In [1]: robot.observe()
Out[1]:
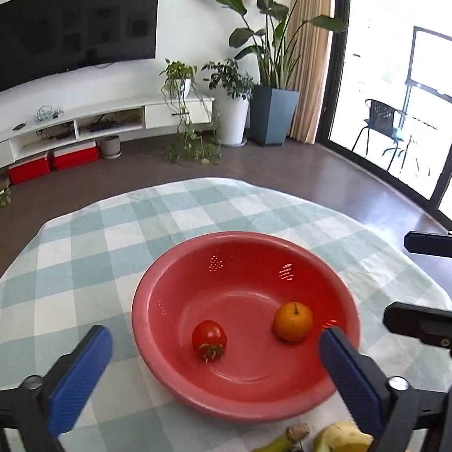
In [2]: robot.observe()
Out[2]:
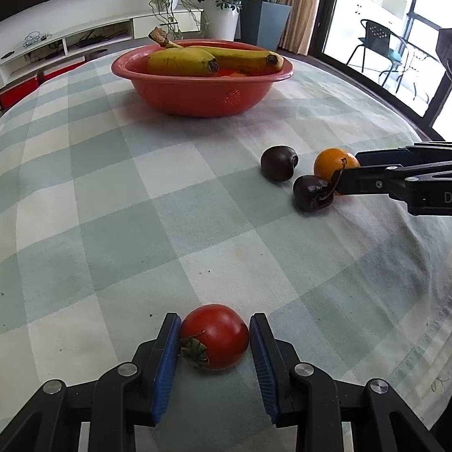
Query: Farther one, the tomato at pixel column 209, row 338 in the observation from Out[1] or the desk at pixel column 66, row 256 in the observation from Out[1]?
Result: The desk.
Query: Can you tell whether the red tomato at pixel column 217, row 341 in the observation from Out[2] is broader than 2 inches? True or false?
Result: False.
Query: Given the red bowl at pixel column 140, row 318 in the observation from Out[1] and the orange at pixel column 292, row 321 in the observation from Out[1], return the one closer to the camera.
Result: The red bowl.
